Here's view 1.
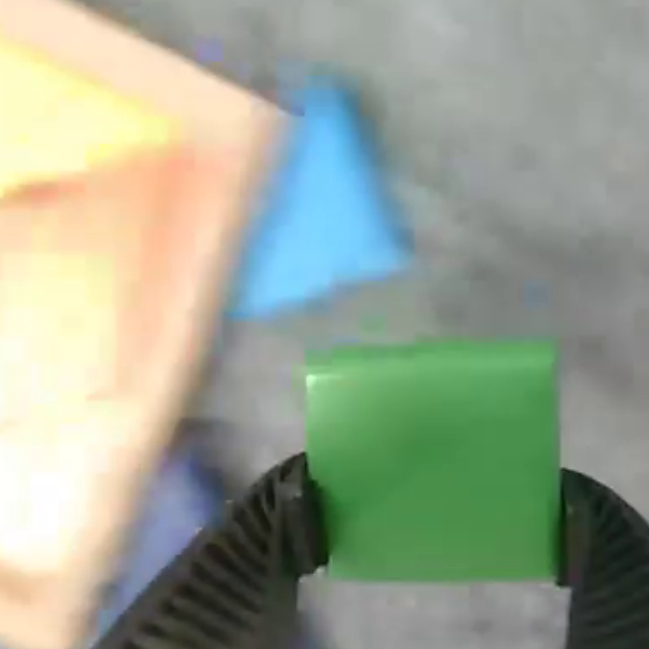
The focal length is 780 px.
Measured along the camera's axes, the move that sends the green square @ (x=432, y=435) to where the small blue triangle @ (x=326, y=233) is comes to 1.9 cm to the left, 3.4 cm up and 2.4 cm forward.
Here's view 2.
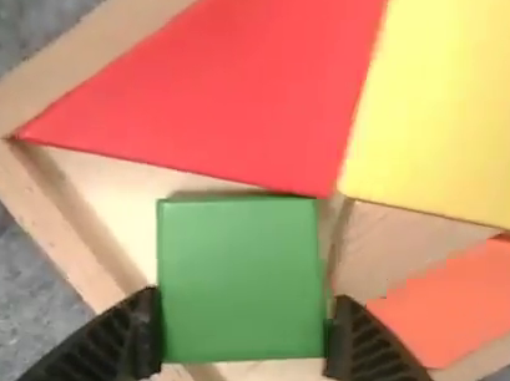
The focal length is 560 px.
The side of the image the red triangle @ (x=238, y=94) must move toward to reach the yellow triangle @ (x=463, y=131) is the right.
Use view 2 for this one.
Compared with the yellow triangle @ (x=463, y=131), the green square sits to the left in the photo.
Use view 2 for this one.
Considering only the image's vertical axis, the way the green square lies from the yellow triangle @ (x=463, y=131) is down.
